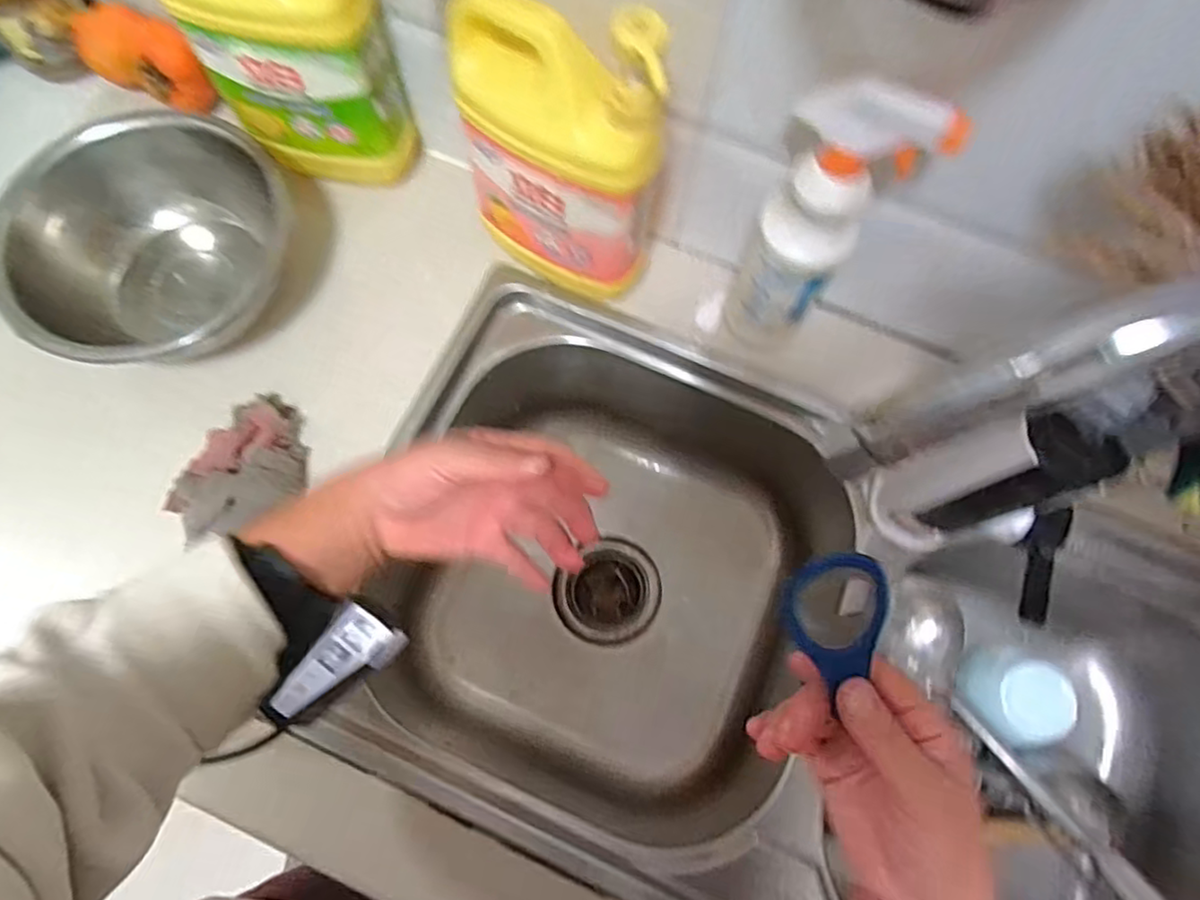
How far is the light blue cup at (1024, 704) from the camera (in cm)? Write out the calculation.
Opposite edges: (955, 694), (1076, 694)
True size: about 11.1 cm
Size in the image = 1076 - 955 = 121 px
Focal length: about 650 px
Depth = focal length * true size / size in the image = 650 * 11.1 / 121 = 59.6 cm
